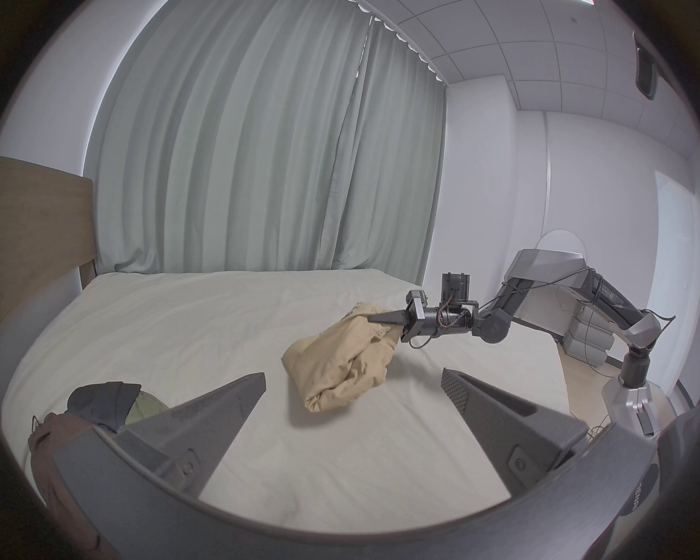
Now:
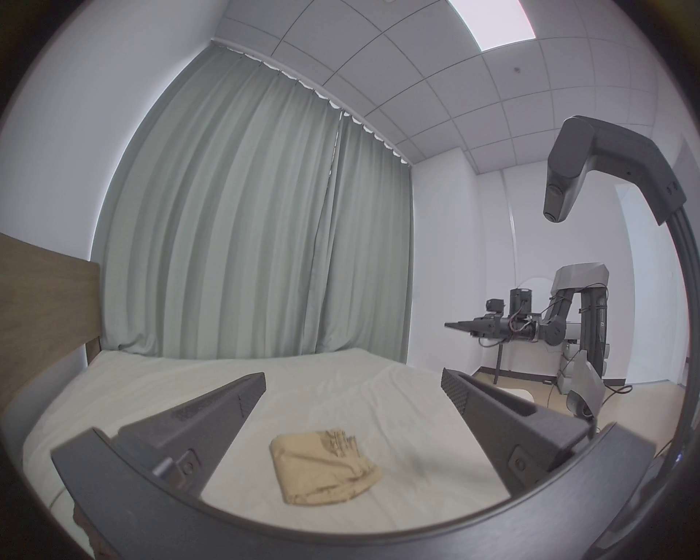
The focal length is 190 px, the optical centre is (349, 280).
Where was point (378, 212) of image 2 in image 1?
[408, 125]
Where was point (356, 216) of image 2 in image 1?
[385, 124]
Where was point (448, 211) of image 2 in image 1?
[485, 139]
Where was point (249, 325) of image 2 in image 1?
[260, 233]
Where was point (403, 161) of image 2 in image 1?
[438, 78]
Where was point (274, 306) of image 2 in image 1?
[289, 213]
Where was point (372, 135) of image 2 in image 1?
[406, 44]
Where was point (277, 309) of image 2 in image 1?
[291, 217]
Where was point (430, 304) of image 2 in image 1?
[453, 234]
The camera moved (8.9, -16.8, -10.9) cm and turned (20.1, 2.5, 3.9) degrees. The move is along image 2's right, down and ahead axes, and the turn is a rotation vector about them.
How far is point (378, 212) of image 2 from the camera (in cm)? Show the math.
In image 1: (408, 125)
Lens distortion: too large to triangulate
Estimated depth ~ 198.9 cm
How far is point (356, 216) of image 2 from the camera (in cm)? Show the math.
In image 1: (385, 124)
Lens distortion: too large to triangulate
Estimated depth ~ 177.4 cm
